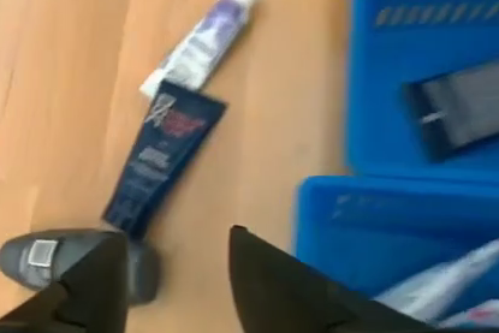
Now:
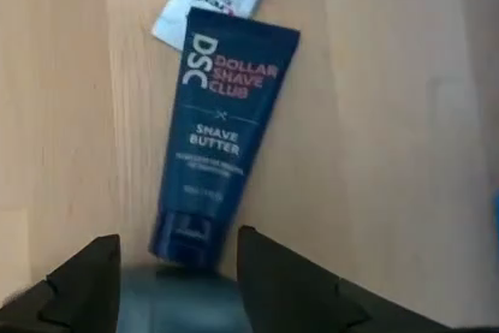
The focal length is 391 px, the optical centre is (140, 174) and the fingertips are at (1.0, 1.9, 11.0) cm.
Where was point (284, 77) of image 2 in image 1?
[211, 129]
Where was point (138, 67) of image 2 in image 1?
[127, 108]
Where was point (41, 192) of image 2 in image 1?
[49, 176]
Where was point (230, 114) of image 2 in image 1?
[169, 144]
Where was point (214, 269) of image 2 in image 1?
[140, 236]
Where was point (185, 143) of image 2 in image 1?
[137, 156]
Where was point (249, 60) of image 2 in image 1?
[190, 115]
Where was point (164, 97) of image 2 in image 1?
[138, 130]
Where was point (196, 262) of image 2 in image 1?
[128, 229]
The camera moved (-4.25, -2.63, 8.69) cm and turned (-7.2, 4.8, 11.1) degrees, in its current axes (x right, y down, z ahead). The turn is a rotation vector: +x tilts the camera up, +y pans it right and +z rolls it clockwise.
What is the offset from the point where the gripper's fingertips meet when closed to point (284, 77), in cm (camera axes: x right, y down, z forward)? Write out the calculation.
Same point in image 1: (211, 129)
Lens distortion: small
Corrected for the turn = (211, 129) rotated by (7.2, -4.8, -11.1) degrees = (164, 69)
Disparity in x = 164 - 284 = -120 px
Pixels from centre = 164 - 140 = 24 px
Depth = (focal length × move right - pixels from centre × move ahead) / disparity = (391 × (-4.25) - 24 × 8.69) / (-120) = (-1661.75 - 208.56) / (-120) = -1870.31 / (-120) = 15.6 cm
Right of the camera = (x - centre x) × depth / focal length = (284 - 140) × 15.6 / 391 = 5.7 cm
Down from the camera = (y - centre y) × depth / focal length = (77 - 174) × 15.6 / 391 = -3.9 cm
Offset = (right, down, depth) - fingertips = (5.7, -3.9, 15.6) - (1.0, 1.9, 11.0) = (4.7, -5.8, 4.6) cm
Between the fingers? no
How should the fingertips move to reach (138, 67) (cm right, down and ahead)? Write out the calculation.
Same point in image 1: (127, 108)
Lens distortion: small
Corrected for the turn = (127, 108) rotated by (7.2, -4.8, -11.1) degrees = (75, 63)
Disparity in x = 75 - 138 = -63 px
Pixels from centre = 75 - 140 = -65 px
Depth = (focal length × move right - pixels from centre × move ahead) / disparity = (391 × (-4.25) - (-65) × 8.69) / (-63) = (-1661.75 - (-564.85)) / (-63) = -1096.9 / (-63) = 17.4 cm
Right of the camera = (x - centre x) × depth / focal length = (138 - 140) × 17.4 / 391 = -0.1 cm
Down from the camera = (y - centre y) × depth / focal length = (67 - 174) × 17.4 / 391 = -4.8 cm
Offset = (right, down, depth) - fingertips = (-0.1, -4.8, 17.4) - (1.0, 1.9, 11.0) = (-1.1, -6.7, 6.4) cm
Between the fingers? no
